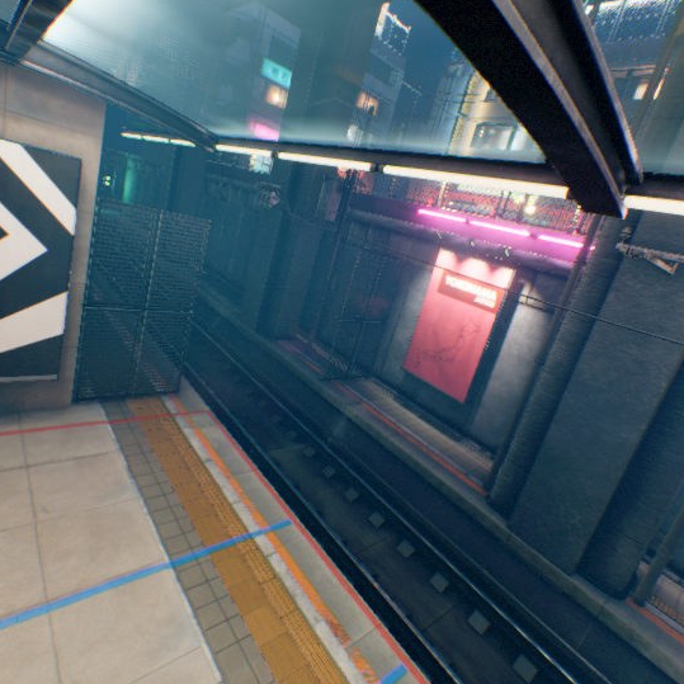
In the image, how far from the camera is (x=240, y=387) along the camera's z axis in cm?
1559

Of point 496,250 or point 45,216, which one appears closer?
point 45,216

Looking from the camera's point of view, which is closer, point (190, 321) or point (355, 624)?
point (355, 624)

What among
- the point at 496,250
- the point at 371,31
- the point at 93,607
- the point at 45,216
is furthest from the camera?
the point at 371,31

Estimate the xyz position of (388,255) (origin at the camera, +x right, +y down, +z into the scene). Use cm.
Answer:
(186, -346, 1593)

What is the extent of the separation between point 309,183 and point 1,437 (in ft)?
41.8

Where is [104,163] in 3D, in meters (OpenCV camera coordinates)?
(-30.10, -22.83, 50.32)

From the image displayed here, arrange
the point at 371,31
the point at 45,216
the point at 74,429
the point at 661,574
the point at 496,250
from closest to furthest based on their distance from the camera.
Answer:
the point at 45,216, the point at 74,429, the point at 661,574, the point at 496,250, the point at 371,31

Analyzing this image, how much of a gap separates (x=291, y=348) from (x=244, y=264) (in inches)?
363

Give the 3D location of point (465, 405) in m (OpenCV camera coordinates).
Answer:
(4.09, 2.06, 13.63)

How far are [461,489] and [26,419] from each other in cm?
1033

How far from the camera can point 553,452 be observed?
9.03 m

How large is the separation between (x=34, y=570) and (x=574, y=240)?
1366 centimetres

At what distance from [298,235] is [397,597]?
42.6 feet

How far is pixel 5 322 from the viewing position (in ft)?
24.3

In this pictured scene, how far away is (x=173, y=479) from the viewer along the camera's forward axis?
834cm

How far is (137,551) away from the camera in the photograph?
6.61 metres

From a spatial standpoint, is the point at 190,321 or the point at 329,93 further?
the point at 329,93

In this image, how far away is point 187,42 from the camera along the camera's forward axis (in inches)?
924

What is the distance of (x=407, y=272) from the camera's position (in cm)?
1531

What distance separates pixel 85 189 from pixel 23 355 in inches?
137

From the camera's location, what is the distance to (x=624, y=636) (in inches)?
320

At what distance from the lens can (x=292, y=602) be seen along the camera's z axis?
654cm
